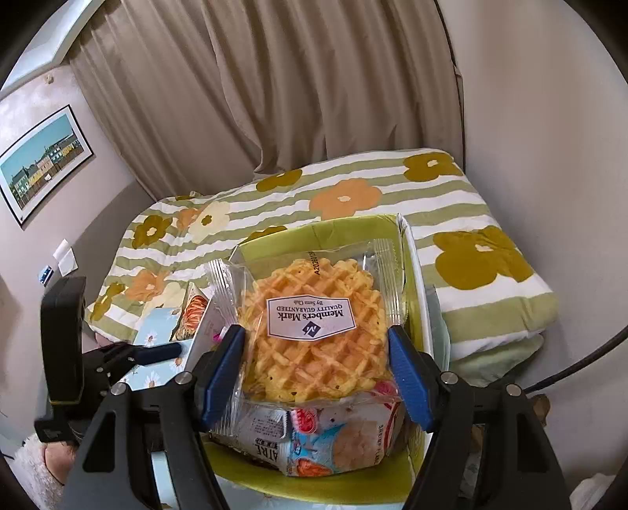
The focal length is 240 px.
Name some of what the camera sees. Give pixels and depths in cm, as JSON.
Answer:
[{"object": "waffle pack", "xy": [314, 334], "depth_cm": 10.9}]

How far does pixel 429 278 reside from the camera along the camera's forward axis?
0.500 meters

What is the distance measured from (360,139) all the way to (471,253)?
3.057 feet

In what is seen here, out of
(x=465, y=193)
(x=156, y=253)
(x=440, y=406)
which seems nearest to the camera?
(x=440, y=406)

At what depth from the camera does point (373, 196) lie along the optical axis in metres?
0.812

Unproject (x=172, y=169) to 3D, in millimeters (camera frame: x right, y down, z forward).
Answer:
(-973, -678, 1349)

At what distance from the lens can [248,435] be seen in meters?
0.190

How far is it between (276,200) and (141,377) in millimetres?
844

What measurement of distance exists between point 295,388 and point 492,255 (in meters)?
0.551

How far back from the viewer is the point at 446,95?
2.616 ft

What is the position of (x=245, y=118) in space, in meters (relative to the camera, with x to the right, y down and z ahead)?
(-0.343, -0.747, 0.999)

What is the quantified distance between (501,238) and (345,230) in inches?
18.46

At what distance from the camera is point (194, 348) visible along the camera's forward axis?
246 millimetres

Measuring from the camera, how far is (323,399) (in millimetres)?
98

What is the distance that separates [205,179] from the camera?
141.5cm

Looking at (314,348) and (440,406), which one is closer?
(440,406)

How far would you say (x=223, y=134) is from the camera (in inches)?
45.37

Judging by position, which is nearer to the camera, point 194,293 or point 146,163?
point 194,293
